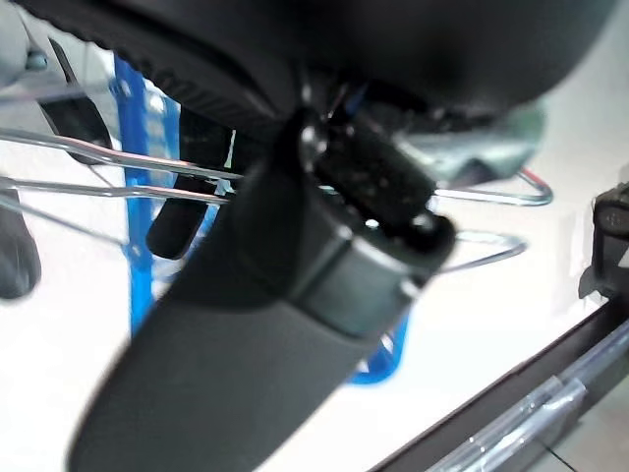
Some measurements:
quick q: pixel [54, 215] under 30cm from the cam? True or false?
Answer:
False
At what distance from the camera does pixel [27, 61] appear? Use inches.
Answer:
15.9in
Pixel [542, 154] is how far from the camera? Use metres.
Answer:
0.861m
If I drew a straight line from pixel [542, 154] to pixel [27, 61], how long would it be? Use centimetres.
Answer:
116.8cm
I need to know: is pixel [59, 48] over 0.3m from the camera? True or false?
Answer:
True
